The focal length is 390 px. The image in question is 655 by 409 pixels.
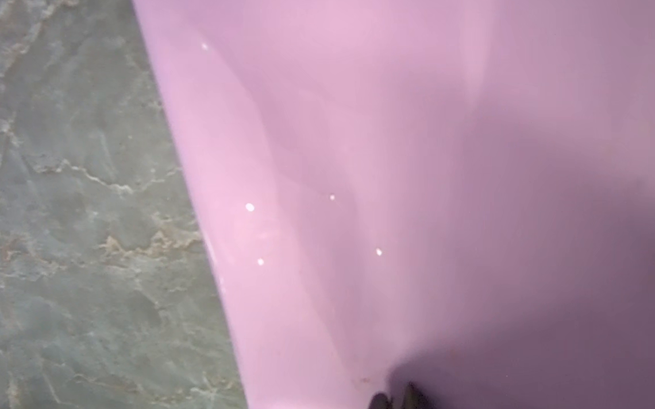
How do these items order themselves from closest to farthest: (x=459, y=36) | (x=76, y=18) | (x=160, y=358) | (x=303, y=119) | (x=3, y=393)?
1. (x=459, y=36)
2. (x=303, y=119)
3. (x=76, y=18)
4. (x=160, y=358)
5. (x=3, y=393)

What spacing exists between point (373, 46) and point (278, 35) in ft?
0.065

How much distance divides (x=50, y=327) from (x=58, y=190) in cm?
6.3

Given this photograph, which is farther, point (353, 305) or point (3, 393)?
point (3, 393)

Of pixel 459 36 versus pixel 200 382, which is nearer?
pixel 459 36

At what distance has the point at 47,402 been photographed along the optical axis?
20.3cm

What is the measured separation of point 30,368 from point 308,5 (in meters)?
0.209

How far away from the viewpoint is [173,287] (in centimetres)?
13.1

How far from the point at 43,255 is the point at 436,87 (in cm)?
16.3

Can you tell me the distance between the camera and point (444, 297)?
0.261 feet

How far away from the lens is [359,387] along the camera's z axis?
0.100 metres

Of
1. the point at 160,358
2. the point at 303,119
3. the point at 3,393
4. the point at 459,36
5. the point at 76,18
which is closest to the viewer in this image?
the point at 459,36

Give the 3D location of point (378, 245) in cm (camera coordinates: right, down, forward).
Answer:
(1.2, 0.8, 8.3)

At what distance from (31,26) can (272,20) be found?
9.4cm

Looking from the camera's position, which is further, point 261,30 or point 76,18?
point 76,18

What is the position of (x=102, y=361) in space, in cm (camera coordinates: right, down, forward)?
(-8.3, 5.5, 16.7)

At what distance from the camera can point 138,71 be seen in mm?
112

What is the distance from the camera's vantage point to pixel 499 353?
0.253 feet

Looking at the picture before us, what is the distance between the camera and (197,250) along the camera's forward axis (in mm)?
120

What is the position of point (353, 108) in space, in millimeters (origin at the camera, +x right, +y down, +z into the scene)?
(5, -17, 72)

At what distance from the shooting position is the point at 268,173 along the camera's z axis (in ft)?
0.303

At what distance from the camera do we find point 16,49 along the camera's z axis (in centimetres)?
13.7

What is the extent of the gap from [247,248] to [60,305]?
4.14 inches
